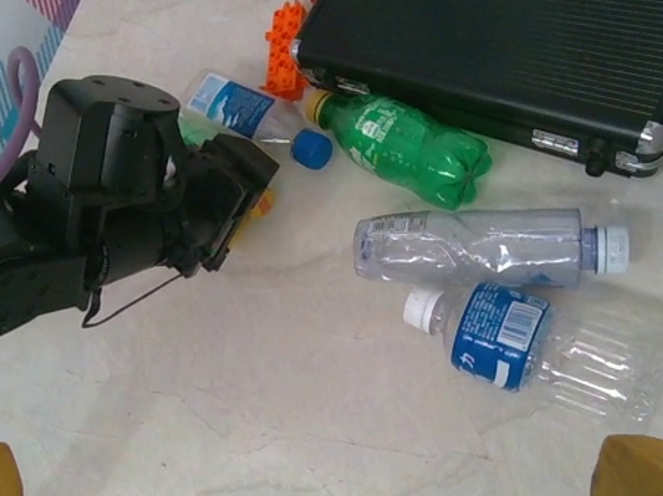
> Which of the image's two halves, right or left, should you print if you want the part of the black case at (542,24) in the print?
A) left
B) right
B
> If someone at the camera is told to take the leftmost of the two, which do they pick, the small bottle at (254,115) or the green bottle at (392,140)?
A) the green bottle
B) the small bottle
B
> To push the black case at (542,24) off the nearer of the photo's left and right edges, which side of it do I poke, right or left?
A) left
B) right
A
